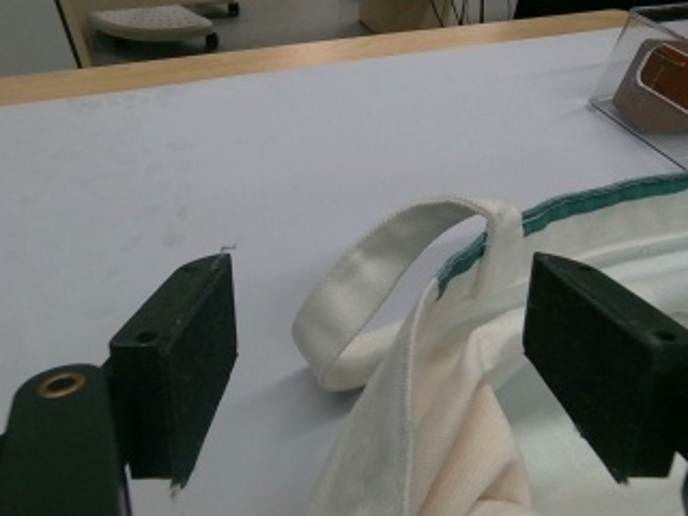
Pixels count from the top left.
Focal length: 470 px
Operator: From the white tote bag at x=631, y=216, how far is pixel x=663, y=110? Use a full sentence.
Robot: Measured in 3D, the distance from the white tote bag at x=631, y=216 to pixel x=663, y=110 is 0.198 m.
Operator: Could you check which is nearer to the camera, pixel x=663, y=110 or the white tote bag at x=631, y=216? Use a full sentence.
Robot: Weighing pixel x=663, y=110 against the white tote bag at x=631, y=216 for camera distance, the nearer is the white tote bag at x=631, y=216.
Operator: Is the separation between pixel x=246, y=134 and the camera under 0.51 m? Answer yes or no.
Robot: yes
